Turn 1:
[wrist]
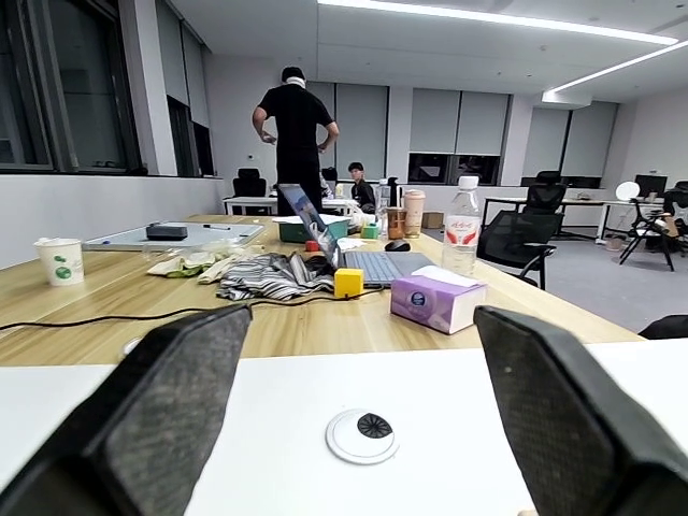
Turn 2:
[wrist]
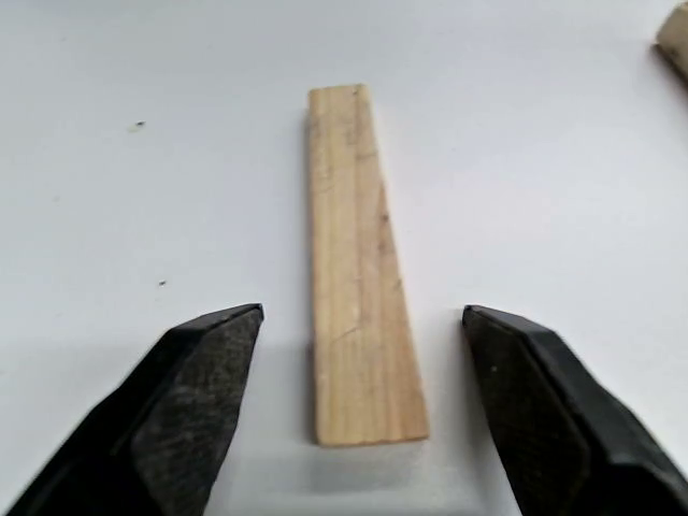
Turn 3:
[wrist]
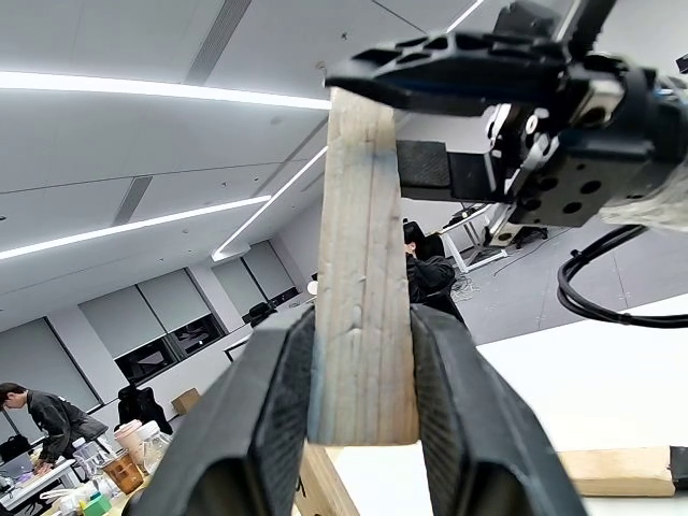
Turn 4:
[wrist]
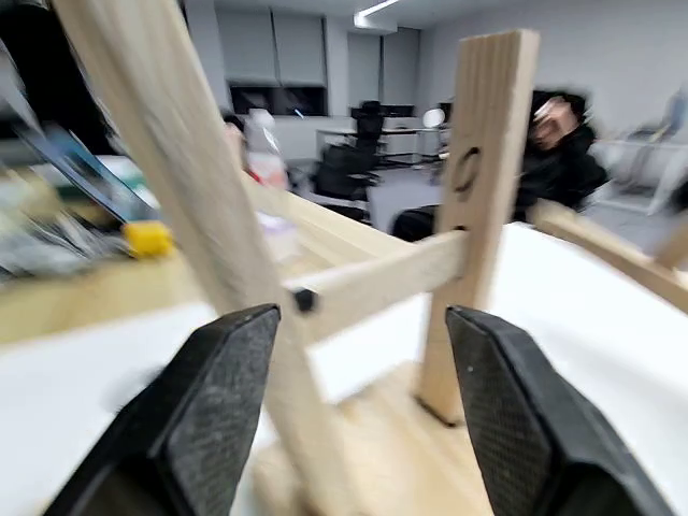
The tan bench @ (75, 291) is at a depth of 0.39 m.
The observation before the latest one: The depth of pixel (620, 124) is 0.14 m.
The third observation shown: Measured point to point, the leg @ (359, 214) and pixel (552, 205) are 0.11 m apart.
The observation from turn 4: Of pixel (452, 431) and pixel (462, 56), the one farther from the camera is pixel (452, 431).
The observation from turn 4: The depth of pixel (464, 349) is 0.08 m.
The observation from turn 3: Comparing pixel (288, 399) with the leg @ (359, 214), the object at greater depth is the leg @ (359, 214).
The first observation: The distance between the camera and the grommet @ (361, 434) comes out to 0.26 m.
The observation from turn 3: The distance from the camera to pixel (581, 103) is 0.14 m.
